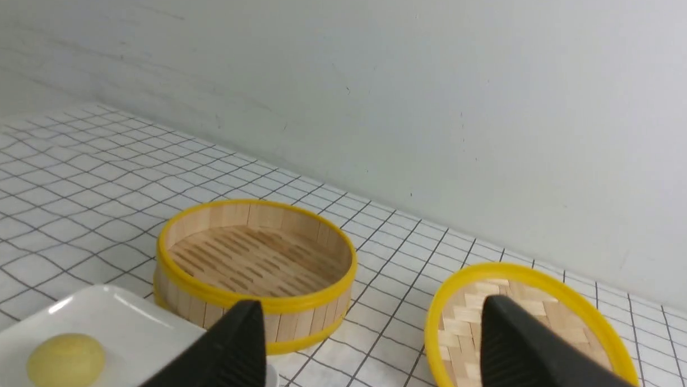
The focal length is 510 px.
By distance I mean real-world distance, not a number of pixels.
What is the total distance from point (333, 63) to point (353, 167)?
185 mm

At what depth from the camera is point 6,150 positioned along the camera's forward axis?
0.826 meters

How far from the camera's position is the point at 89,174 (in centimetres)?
80.3

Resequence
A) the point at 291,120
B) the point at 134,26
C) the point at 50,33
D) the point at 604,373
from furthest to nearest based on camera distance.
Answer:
the point at 50,33
the point at 134,26
the point at 291,120
the point at 604,373

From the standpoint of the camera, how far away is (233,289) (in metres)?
0.553

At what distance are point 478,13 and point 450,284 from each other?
411mm

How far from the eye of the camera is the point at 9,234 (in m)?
0.613

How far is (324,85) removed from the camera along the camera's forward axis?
89.0 cm

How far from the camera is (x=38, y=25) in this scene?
3.773ft

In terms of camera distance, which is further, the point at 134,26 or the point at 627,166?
the point at 134,26

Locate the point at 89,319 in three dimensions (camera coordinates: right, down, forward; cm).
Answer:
(-24.6, 12.2, 49.6)

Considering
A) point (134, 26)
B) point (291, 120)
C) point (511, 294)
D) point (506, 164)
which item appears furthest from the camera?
point (134, 26)

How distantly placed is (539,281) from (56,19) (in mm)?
1111

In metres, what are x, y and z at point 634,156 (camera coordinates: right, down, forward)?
(0.411, -0.052, 0.716)

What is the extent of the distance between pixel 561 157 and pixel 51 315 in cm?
68.1

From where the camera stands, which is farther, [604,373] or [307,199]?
[307,199]

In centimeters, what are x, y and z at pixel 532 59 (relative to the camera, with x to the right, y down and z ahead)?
(27.0, -19.3, 73.1)

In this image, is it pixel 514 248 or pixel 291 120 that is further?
pixel 291 120

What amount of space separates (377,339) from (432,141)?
38.7cm

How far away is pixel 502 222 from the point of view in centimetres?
83.0

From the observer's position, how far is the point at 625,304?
74.3 cm

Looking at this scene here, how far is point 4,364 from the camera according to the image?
17.01 inches

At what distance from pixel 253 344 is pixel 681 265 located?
814 mm
